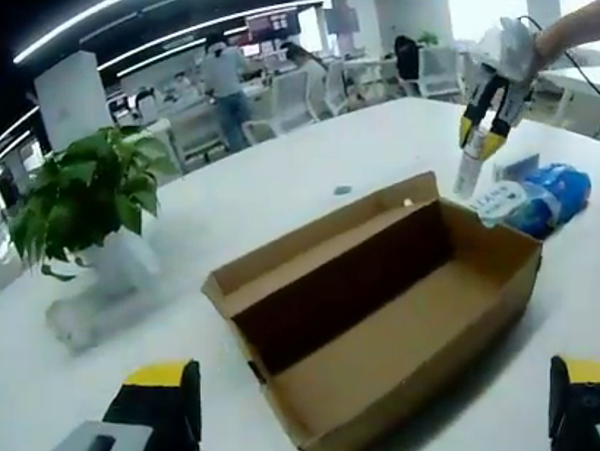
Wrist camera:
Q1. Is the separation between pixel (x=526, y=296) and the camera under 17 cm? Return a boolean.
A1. false

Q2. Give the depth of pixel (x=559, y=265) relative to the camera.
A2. Around 30.7 cm.

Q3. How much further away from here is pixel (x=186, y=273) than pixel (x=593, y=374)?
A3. Approximately 48.6 cm.

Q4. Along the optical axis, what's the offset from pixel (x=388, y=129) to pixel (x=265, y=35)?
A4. Roughly 212.9 cm.

